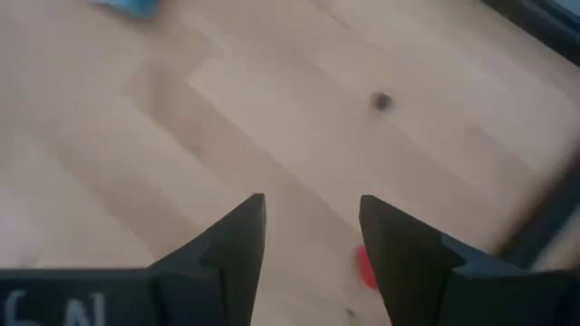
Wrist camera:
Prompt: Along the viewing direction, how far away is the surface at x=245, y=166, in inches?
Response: 11 in

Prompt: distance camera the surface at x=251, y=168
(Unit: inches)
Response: 11 in

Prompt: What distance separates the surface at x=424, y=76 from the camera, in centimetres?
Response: 27 cm

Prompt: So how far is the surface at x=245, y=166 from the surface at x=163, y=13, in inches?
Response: 7 in

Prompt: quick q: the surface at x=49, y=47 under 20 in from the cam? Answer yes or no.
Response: yes

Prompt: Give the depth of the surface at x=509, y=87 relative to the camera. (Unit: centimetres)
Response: 26 cm

